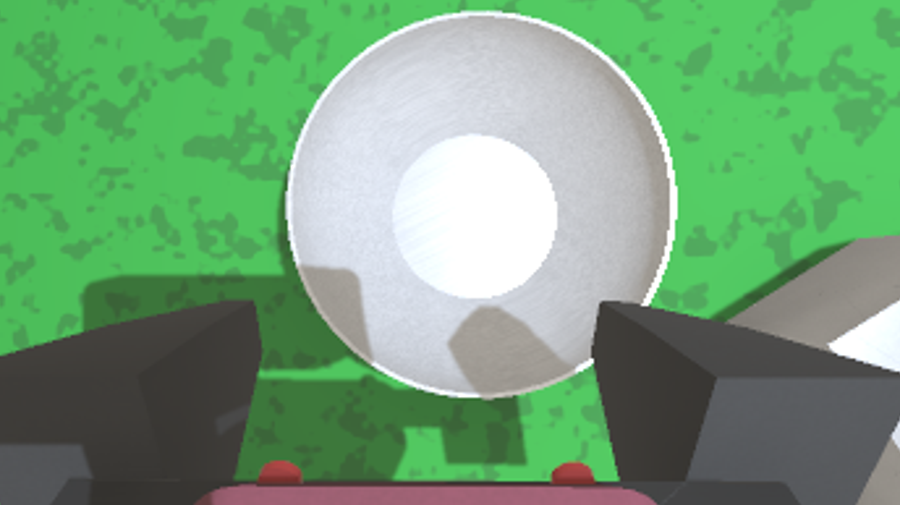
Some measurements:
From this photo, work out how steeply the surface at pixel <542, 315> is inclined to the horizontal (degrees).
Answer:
49
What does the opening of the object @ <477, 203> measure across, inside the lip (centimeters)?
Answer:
9.7
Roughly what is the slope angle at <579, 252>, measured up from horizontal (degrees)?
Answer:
47
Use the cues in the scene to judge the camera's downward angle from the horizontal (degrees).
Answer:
88
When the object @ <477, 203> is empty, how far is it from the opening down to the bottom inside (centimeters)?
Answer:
3.3
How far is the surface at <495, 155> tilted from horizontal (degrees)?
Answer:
0
